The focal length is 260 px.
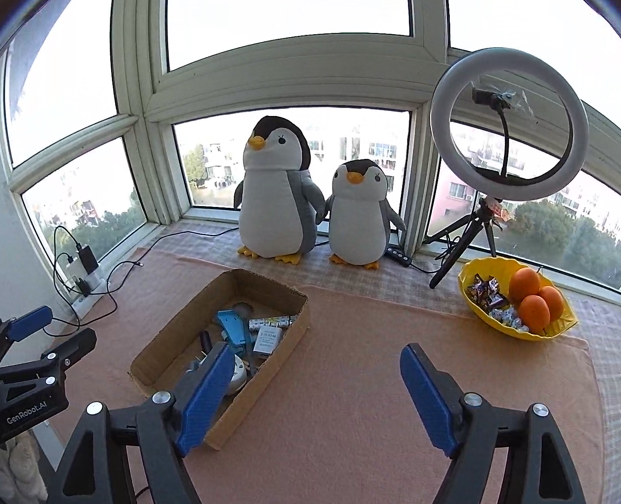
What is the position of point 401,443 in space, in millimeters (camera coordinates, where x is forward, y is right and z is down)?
(243, 115, 238)

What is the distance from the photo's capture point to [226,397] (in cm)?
30.2

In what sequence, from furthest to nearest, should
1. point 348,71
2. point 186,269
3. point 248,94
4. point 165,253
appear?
point 165,253 → point 186,269 → point 248,94 → point 348,71

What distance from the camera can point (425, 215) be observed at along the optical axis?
50.1 centimetres

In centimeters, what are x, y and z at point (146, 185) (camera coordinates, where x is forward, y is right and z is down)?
(65.9, -50.1, -21.5)

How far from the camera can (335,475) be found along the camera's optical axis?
218 millimetres

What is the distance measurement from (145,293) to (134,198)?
1.176 feet

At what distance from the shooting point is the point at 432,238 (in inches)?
20.80

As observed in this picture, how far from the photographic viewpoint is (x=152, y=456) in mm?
43

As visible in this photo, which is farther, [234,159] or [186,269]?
[234,159]

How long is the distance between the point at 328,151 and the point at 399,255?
274 mm

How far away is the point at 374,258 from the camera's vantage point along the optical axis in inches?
20.19

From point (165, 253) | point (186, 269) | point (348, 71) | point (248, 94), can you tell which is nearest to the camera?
point (348, 71)

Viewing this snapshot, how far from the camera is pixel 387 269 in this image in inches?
20.52

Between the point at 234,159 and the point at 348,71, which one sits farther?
the point at 234,159

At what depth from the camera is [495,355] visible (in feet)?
1.07

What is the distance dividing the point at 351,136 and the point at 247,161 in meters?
0.22

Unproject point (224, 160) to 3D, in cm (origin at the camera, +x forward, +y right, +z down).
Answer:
(64.8, -23.4, -25.5)

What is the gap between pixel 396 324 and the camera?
40.3 centimetres

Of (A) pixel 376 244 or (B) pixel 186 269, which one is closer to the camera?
(A) pixel 376 244

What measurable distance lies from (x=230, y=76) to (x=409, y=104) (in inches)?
14.12

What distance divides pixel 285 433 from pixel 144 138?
0.79 meters

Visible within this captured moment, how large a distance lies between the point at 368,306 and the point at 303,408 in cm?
21.5
